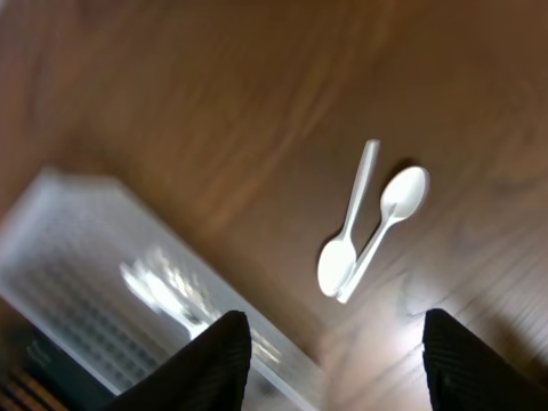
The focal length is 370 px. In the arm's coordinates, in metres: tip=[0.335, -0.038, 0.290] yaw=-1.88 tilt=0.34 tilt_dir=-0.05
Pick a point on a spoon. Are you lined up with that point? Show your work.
Spoon: at (405, 192)
Where the gripper would land: (358, 209)
Gap right in the image ≈ 0.050 m
Gap up in the image ≈ 0.019 m
Image right, in the arm's axes = (cos(yaw), sin(yaw)) = (cos(-1.88), sin(-1.88)) = (-0.304, -0.953)
Image up, in the arm's axes = (-sin(yaw), cos(yaw)) = (0.953, -0.304)
Move = gap right * image right + gap up * image up = 0.050 * (-0.304, -0.953) + 0.019 * (0.953, -0.304) = (0.003, -0.053) m
New position = tip + move = (0.335, -0.038) + (0.003, -0.053) = (0.338, -0.091) m
Length of the move = sqrt(0.003^2 + (-0.053)^2) = 0.053 m
Lined up (within 0.02 m)? 0.053 >= 0.02, so no
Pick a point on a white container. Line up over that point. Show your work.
White container: at (78, 244)
Where the gripper would land: (358, 209)
Gap right in the image ≈ -0.324 m
Gap up in the image ≈ -0.047 m
Image right, in the arm's axes = (cos(yaw), sin(yaw)) = (cos(-1.88), sin(-1.88)) = (-0.304, -0.953)
Image up, in the arm's axes = (-sin(yaw), cos(yaw)) = (0.953, -0.304)
Move = gap right * image right + gap up * image up = -0.324 * (-0.304, -0.953) + (-0.047) * (0.953, -0.304) = (0.054, 0.323) m
New position = tip + move = (0.335, -0.038) + (0.054, 0.323) = (0.389, 0.285) m
Length of the move = sqrt(0.054^2 + 0.323^2) = 0.327 m
Lined up to begin with (within 0.02 m)? 0.327 >= 0.02, so no
